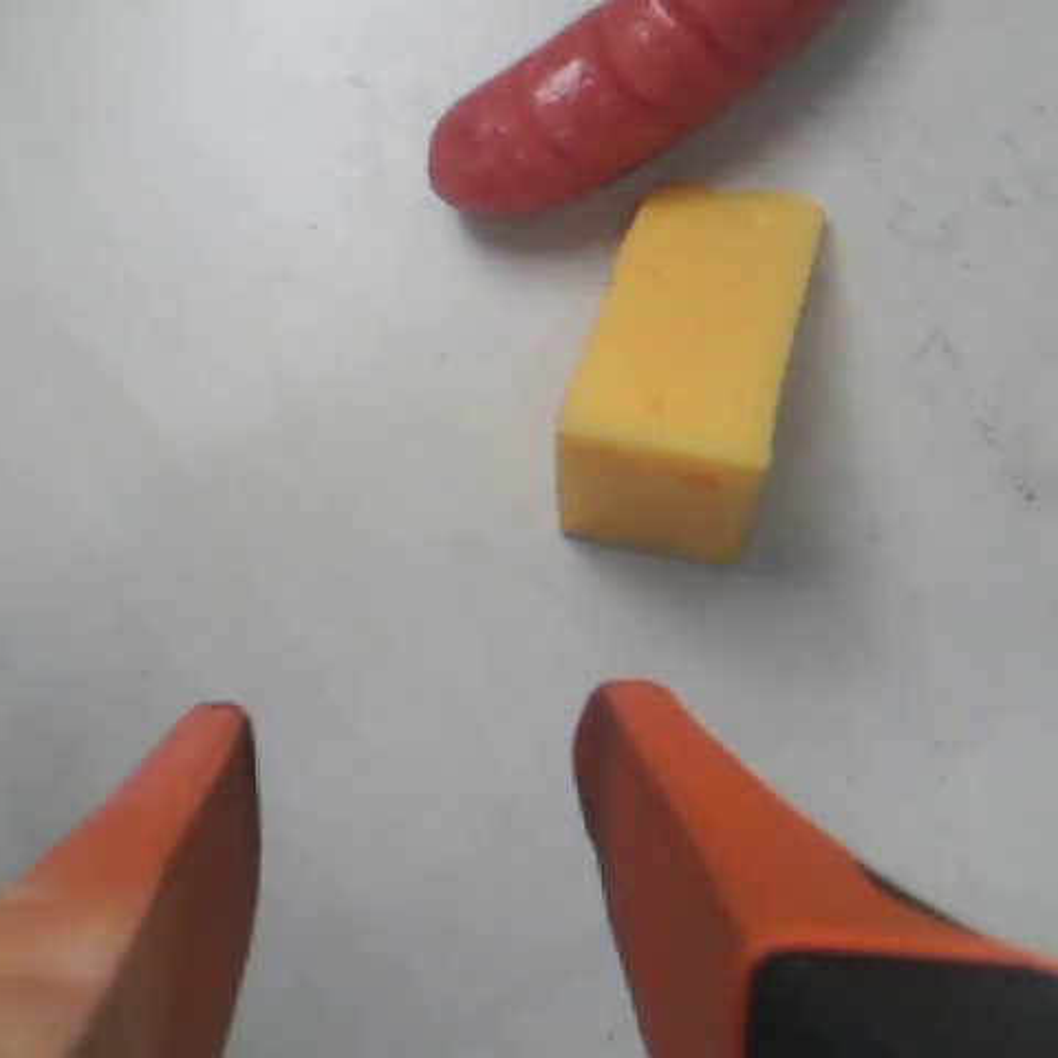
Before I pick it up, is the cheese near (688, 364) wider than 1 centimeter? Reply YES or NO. YES
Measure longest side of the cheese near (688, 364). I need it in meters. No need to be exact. 0.07 meters
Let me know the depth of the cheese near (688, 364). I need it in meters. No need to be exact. 0.17 meters
